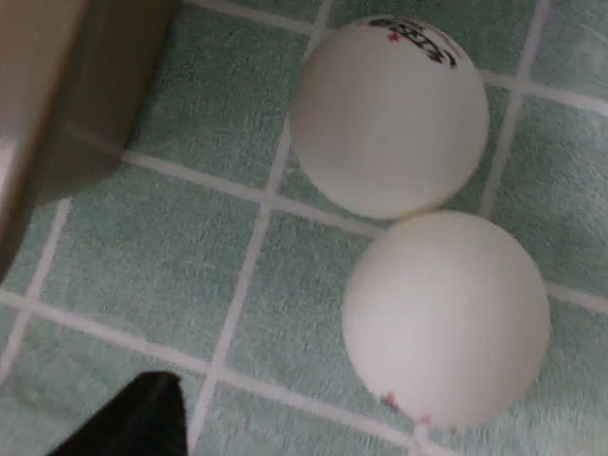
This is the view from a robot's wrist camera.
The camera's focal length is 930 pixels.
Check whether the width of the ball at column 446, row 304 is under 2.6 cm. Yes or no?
no
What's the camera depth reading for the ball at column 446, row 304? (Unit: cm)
17.8 cm
